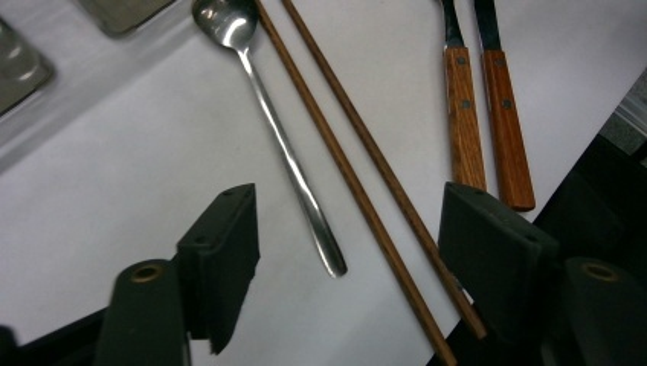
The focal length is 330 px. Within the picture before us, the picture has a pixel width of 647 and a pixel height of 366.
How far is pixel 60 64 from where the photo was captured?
0.177 m

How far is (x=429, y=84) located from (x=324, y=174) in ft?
0.284

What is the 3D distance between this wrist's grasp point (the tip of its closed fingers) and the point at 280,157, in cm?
7.6

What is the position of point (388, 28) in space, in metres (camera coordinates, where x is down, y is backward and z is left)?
(-0.097, -0.206, -0.041)

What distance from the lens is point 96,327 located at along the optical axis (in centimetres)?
6.1

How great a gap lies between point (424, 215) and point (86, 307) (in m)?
0.170

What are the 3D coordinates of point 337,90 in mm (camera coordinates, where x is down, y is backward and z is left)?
(-53, -188, -8)

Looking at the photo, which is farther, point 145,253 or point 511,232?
point 145,253

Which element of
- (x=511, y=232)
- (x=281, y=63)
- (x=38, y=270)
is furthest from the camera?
(x=281, y=63)

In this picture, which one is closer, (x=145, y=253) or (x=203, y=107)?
(x=145, y=253)

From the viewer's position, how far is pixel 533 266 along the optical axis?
66 millimetres

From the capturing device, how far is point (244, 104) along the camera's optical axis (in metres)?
0.183

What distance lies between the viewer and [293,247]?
16.7 centimetres

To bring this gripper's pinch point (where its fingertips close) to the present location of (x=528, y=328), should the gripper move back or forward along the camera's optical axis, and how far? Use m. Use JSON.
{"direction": "back", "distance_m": 0.043}

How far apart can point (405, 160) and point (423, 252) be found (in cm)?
5.1

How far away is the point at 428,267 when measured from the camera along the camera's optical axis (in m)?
0.171

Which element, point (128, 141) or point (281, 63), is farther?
point (281, 63)

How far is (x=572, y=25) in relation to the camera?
0.733ft

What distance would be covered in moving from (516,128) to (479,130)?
1.9cm

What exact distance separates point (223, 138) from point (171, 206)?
0.044 meters

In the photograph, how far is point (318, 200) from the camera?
17.4cm

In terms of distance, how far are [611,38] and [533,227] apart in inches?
9.39

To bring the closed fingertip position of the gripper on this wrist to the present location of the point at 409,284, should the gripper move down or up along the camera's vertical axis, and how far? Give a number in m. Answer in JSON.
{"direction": "down", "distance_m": 0.043}

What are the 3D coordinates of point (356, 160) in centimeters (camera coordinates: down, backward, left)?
(-1.2, -18.2, -1.8)

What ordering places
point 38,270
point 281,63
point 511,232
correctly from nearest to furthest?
point 511,232 → point 38,270 → point 281,63

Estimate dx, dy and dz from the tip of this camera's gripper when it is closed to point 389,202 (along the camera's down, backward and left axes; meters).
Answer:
(0.002, -0.064, -0.026)

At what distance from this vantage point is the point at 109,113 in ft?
0.570
